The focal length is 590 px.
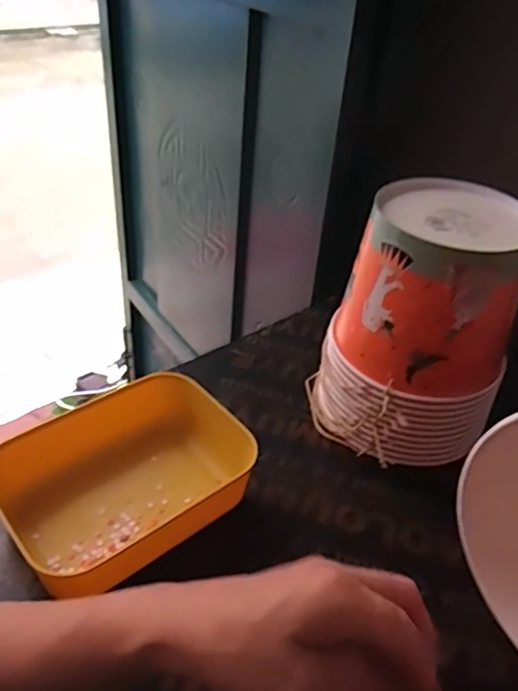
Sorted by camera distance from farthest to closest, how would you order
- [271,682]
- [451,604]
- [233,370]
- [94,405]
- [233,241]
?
[233,241], [233,370], [94,405], [451,604], [271,682]

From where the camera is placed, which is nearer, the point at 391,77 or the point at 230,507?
the point at 230,507

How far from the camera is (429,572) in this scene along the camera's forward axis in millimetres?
457

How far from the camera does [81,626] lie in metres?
0.290

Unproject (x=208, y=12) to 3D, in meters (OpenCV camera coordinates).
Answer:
(-0.093, -0.610, 1.087)

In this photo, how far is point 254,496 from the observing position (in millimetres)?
494

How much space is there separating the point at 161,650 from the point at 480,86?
70.5 centimetres

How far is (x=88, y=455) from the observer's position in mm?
514

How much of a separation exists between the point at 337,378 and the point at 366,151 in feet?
1.019

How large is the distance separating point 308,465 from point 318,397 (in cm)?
9.3

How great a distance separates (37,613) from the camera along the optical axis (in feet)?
1.029

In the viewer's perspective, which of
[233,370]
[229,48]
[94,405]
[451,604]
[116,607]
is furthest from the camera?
[229,48]

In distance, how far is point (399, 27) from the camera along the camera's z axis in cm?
63.6

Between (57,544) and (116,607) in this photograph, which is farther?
(57,544)

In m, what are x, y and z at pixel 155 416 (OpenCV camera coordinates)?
(-0.095, 0.065, 0.538)

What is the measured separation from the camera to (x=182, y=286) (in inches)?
51.47

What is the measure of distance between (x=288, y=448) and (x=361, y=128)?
0.378m

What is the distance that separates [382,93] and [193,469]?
1.532 ft

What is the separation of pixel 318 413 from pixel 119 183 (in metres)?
0.920

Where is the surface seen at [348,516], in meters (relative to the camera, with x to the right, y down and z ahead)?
(0.076, 0.144, 0.495)

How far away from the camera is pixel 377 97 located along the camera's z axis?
667 mm

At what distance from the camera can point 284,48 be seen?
74.1 cm

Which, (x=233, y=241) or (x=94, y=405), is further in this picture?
(x=233, y=241)
